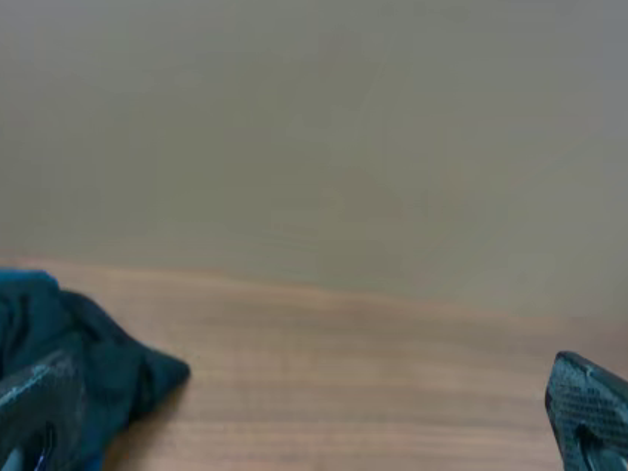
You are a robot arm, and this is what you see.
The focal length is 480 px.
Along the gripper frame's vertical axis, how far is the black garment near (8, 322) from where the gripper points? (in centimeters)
Down: 17 centimeters.

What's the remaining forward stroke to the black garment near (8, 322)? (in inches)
9 inches.

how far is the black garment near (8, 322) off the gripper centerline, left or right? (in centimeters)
Left: 24 centimeters.

